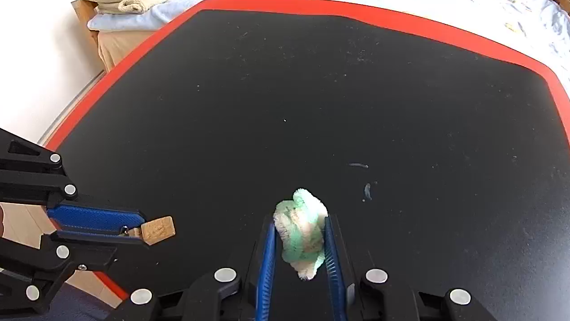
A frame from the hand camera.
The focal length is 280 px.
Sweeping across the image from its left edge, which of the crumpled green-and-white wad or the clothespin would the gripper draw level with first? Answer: the clothespin
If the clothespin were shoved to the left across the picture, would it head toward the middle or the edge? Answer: the edge
